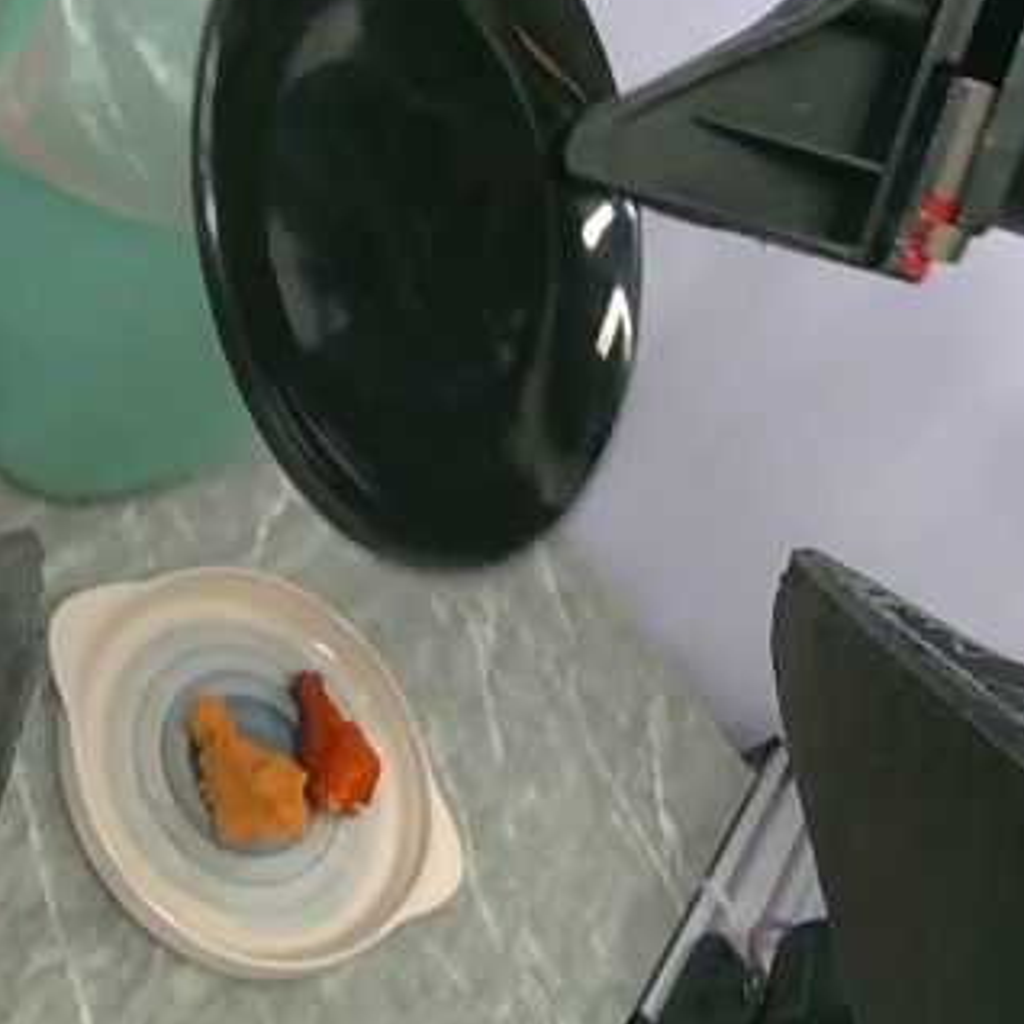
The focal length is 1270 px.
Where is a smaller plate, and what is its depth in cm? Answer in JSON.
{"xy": [268, 912], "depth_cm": 52.9}
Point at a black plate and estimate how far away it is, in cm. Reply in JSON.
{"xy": [426, 297], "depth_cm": 27.7}
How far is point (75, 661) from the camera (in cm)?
51.8
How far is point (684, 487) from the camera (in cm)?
84.8
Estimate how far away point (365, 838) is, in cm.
58.1
